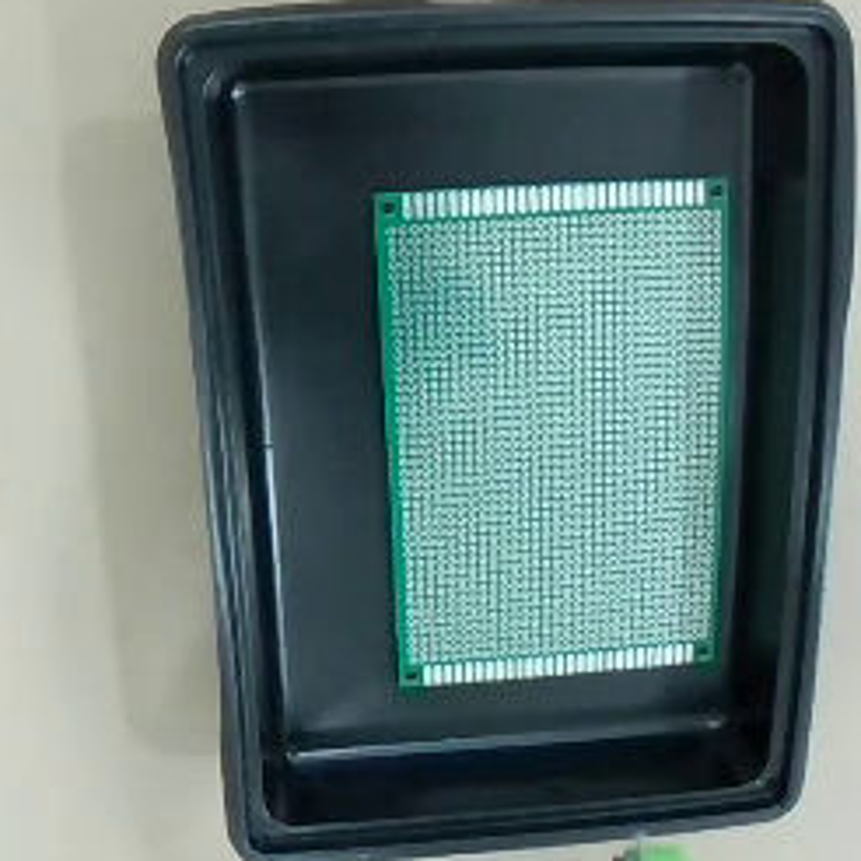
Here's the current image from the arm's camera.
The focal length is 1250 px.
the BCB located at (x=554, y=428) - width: 0.081 m
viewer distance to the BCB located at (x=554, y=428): 0.281 m
